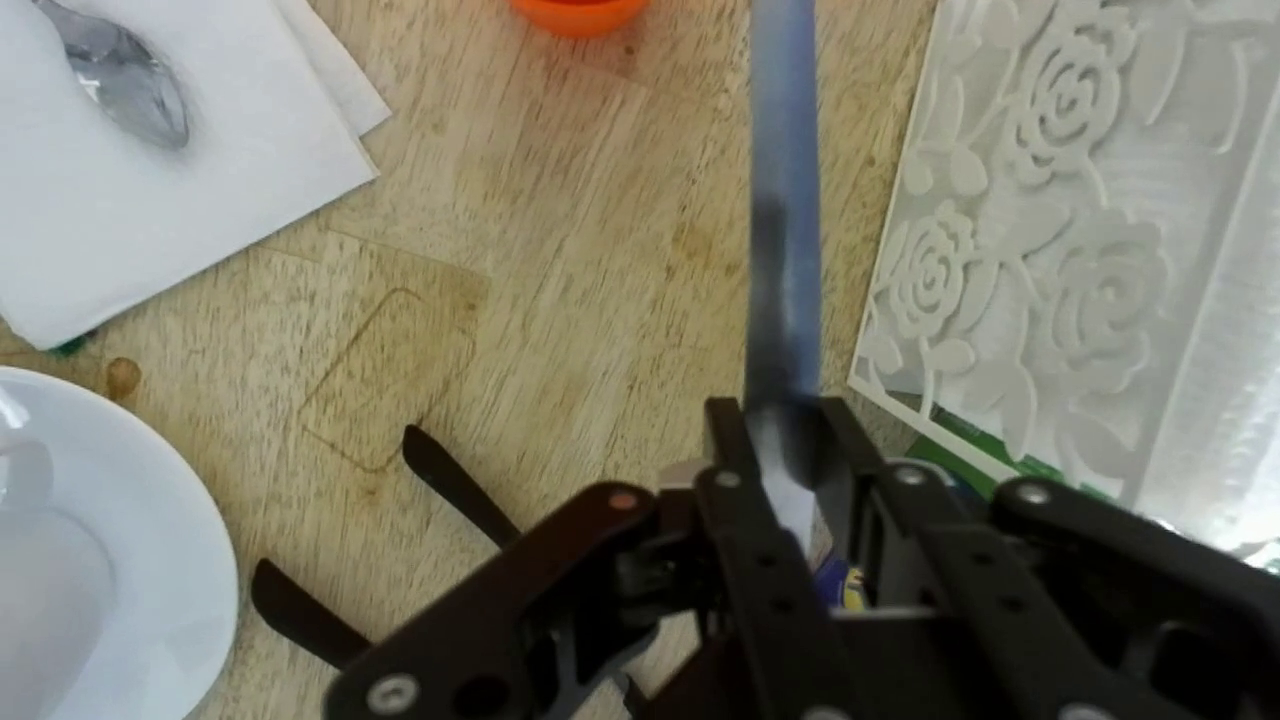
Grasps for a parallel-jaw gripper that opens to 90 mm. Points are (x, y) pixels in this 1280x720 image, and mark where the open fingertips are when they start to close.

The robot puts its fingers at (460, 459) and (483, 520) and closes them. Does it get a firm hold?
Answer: No

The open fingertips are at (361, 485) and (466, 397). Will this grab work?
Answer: No

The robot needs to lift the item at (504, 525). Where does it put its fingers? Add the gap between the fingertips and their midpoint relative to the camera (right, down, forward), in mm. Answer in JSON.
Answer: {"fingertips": [[430, 510], [485, 450]], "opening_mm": 35, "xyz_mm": [-77, 47, 301]}

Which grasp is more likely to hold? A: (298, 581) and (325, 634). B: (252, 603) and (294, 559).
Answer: B

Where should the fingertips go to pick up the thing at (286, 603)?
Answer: [[243, 560], [371, 650]]

